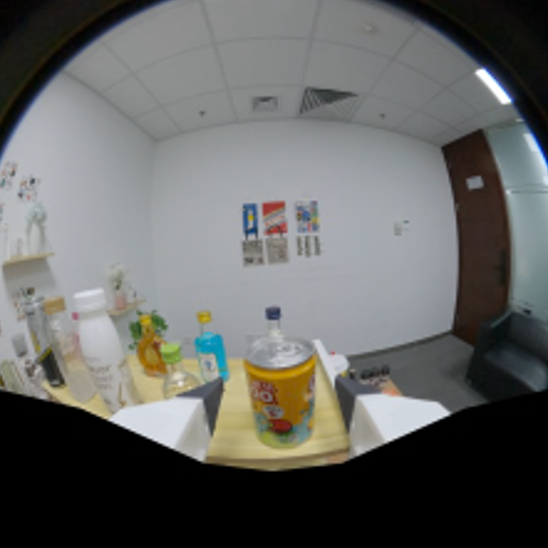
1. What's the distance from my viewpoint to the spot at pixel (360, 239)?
6.4 feet
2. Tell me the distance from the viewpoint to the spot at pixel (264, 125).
5.9 feet
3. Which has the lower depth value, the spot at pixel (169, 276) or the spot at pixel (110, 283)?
The spot at pixel (110, 283)
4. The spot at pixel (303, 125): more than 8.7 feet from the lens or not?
No
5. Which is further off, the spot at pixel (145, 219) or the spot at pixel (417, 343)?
The spot at pixel (417, 343)
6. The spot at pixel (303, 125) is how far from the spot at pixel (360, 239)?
4.3 feet
